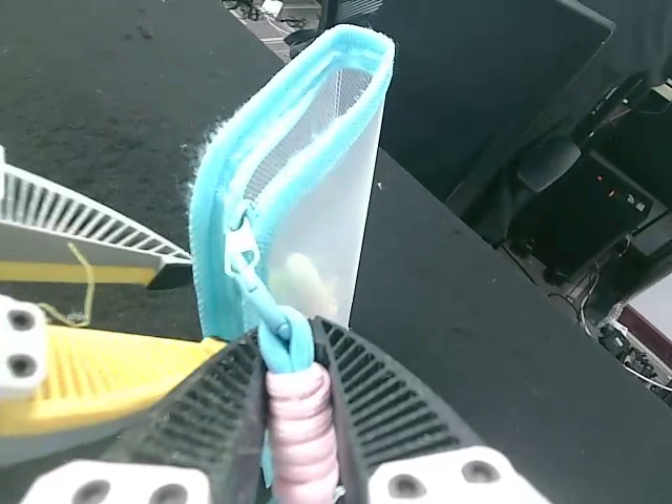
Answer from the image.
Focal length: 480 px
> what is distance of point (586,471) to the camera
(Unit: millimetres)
345 mm
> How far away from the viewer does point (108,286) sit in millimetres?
308 mm
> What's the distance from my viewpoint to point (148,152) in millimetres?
387 mm
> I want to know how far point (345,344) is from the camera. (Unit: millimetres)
119 mm
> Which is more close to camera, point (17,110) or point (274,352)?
point (274,352)
